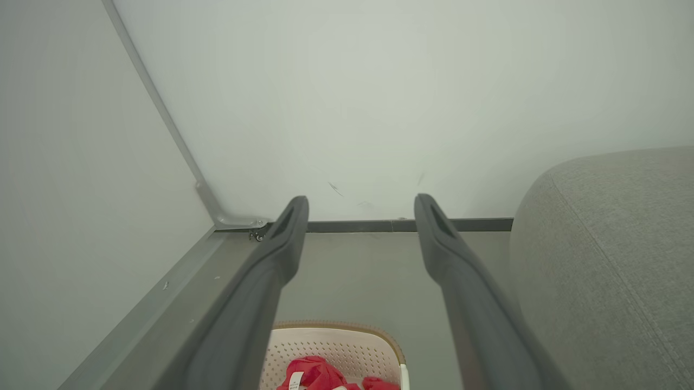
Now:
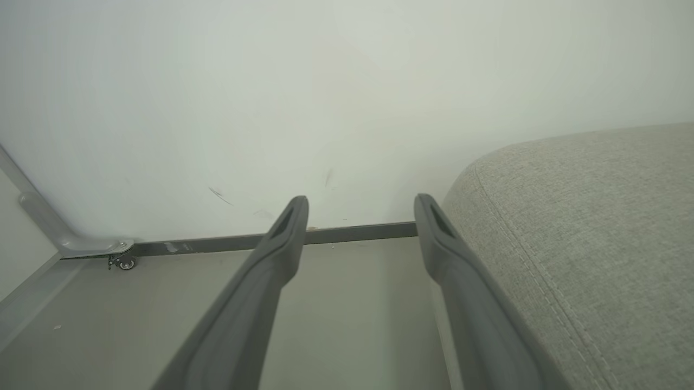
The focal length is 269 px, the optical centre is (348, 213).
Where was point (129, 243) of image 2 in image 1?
[264, 221]
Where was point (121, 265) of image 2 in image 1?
[257, 238]
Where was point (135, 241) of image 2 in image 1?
[268, 221]
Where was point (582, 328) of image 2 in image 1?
[604, 253]
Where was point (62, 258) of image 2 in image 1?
[216, 230]
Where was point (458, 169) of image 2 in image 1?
[536, 174]
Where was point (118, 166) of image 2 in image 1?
[268, 165]
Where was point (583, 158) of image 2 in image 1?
[624, 167]
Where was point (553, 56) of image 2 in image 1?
[624, 85]
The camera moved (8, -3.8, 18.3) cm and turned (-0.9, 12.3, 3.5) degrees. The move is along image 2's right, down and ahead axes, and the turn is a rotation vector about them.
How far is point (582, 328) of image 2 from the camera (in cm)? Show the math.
Same point in image 1: (604, 253)
Lens distortion: too large to triangulate
Depth by eye ≈ 13.7 cm
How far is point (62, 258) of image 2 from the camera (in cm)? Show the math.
Same point in image 1: (216, 230)
Lens distortion: too large to triangulate
Depth by eye ≈ 68.9 cm
